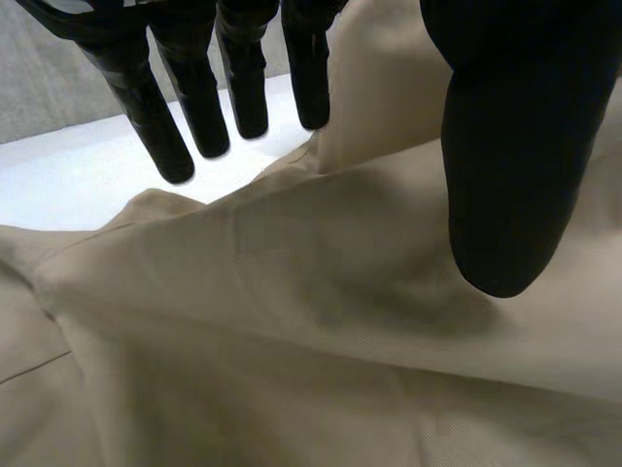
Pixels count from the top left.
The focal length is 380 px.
Input: How far back from the lens is the spot at pixel 86,173?
Output: The camera is 40.8 centimetres from the spot at pixel 86,173.
Input: Tell me how far into the scene the spot at pixel 112,138 sits, measured from the camera.
Output: Roughly 52.7 centimetres.
Input: Distance of the spot at pixel 68,130 relative to the spot at pixel 86,173?
Output: I'd say 26.3 centimetres.
Input: Which of the spot at pixel 166,79 and the spot at pixel 22,185 is at the front, depth-wise?
Output: Pretty sure it's the spot at pixel 22,185.
